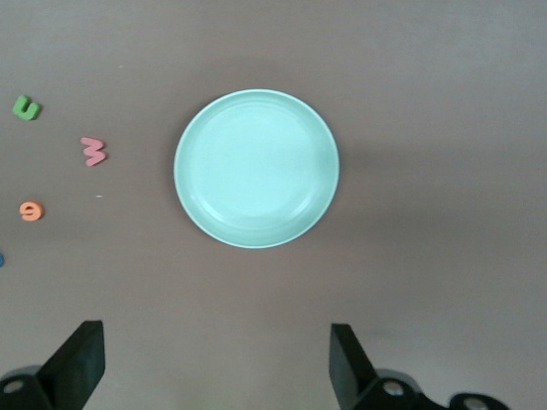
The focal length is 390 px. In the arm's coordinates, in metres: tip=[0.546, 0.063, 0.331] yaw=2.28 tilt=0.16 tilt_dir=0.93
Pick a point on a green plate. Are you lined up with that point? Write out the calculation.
Green plate: at (255, 168)
Going straight down, the gripper lands at: (224, 168)
Offset right in the image ≈ 0.040 m
Offset up in the image ≈ -0.001 m
Image right, in the arm's axes = (cos(yaw), sin(yaw)) = (cos(2.28), sin(2.28)) = (-0.651, 0.759)
Image up, in the arm's axes = (-sin(yaw), cos(yaw)) = (-0.759, -0.651)
Move = offset right × image right + offset up × image up = 0.040 × (-0.651, 0.759) + (-0.001) × (-0.759, -0.651) = (-0.025, 0.031) m
New position = tip + move = (0.546, 0.063) + (-0.025, 0.031) = (0.521, 0.094) m
Distance to move = √((-0.025)² + 0.031²) = 0.040 m
Lined up (within 0.02 m)? 0.040 ≥ 0.02, so no
